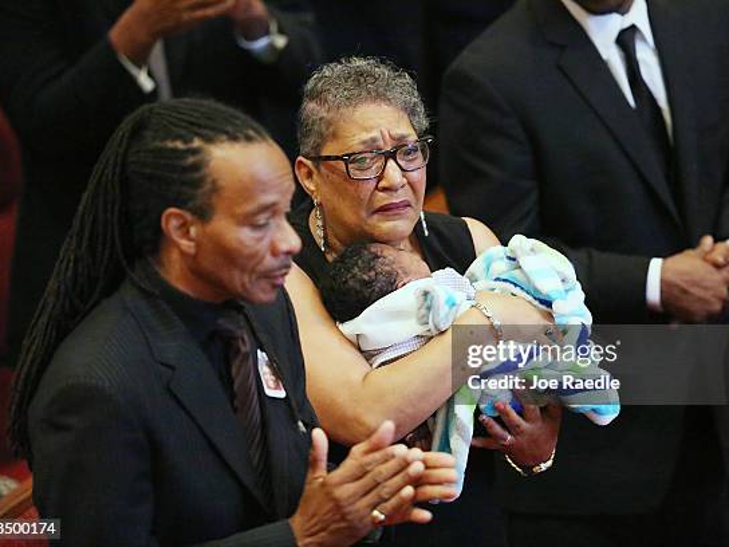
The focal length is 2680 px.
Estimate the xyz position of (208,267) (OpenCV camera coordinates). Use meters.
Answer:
(-0.22, -0.01, 3.81)

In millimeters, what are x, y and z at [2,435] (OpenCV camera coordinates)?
(-871, 388, 6438)

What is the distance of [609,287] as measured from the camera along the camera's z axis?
578cm

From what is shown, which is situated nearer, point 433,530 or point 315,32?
point 433,530

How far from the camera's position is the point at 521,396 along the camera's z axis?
459 centimetres

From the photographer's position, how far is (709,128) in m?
6.12

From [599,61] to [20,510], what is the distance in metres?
1.82

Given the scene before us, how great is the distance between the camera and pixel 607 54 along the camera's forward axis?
19.3 feet

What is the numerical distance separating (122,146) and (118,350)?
1.07 feet

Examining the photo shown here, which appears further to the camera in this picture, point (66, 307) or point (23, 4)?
point (23, 4)

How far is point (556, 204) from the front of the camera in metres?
5.88

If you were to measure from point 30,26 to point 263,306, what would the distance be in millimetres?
2260

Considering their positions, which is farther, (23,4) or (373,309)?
(23,4)

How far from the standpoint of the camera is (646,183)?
5876mm

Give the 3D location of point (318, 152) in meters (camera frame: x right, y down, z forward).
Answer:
(-0.08, -0.21, 4.71)

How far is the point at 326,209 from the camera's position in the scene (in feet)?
15.7

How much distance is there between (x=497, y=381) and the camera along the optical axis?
449cm

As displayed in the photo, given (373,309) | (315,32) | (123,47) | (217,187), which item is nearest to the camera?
(217,187)

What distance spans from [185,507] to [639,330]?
2.35 meters

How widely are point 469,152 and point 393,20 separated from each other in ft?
7.53

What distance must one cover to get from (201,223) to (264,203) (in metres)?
0.09

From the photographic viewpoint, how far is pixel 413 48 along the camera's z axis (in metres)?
8.34

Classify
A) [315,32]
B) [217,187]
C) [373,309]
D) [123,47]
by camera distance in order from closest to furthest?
[217,187] → [373,309] → [123,47] → [315,32]
